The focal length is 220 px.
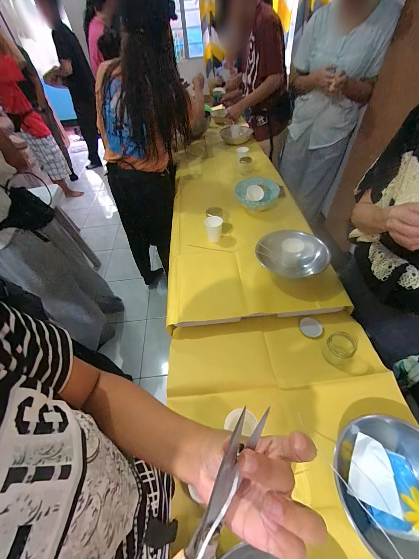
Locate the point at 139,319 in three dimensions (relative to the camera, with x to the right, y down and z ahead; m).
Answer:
(-0.487, 0.280, 1.572)

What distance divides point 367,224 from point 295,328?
1.175ft

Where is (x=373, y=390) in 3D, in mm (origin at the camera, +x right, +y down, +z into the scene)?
(422, 286, 576)

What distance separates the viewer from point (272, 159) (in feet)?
5.552

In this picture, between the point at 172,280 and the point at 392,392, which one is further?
the point at 172,280

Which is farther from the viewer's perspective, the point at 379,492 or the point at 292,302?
the point at 292,302

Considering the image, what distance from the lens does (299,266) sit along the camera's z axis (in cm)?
79.6

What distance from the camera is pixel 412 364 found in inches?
40.63

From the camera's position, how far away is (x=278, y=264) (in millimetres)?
810

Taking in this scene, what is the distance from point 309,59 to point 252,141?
0.499 metres

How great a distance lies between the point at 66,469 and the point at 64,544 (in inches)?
1.83

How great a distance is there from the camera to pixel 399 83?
1138 mm

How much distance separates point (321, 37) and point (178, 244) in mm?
1325

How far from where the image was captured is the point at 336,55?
3.844 feet

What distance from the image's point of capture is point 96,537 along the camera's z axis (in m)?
0.182

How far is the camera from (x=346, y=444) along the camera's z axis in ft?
1.662

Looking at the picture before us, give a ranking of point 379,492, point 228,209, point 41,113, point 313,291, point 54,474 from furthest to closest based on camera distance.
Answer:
point 41,113
point 228,209
point 313,291
point 379,492
point 54,474

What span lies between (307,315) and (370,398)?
264mm

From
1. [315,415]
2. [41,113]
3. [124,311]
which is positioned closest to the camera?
[315,415]

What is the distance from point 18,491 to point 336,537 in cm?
60.0

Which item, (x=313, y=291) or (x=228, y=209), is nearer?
(x=313, y=291)

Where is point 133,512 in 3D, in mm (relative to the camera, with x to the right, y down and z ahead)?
(-79, 243, 235)

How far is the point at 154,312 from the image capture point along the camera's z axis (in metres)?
1.593
